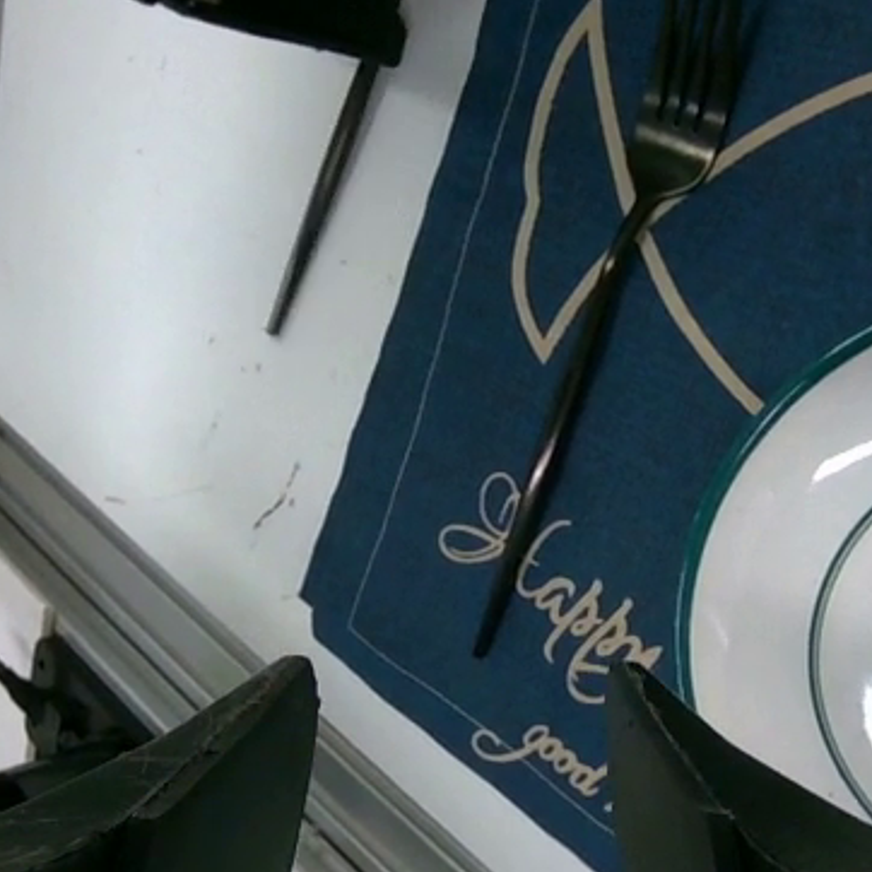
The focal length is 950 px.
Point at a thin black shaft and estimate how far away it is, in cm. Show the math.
Location: (598, 309)
Edges: (475, 656), (639, 203)
Span in pixels = √((639 - 475)² + (656 - 203)²) = 482 px
Physical span ≈ 15.3 cm
Distance from the camera = focal length × physical span / span in pixels = 950 × 15.3 / 482 = 30.2 cm
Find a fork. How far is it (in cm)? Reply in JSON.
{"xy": [694, 75], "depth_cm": 24.7}
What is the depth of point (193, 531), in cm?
42.4
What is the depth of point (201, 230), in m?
0.39
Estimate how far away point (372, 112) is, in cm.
32.2
